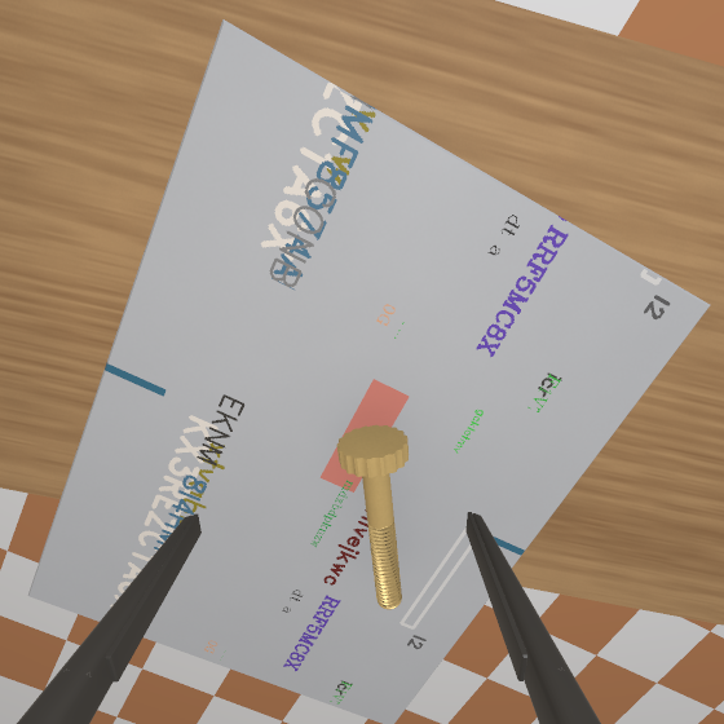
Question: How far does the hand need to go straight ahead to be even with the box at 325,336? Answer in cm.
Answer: 1.3 cm.

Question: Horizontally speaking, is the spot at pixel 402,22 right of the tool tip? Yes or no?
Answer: Yes.

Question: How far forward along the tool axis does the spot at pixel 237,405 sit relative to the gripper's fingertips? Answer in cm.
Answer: 1.2 cm.

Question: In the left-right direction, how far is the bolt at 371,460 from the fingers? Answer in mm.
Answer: 11 mm to the right.

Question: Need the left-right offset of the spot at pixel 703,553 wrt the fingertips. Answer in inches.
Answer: 7.5 in to the right.

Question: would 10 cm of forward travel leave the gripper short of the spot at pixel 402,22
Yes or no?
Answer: No.

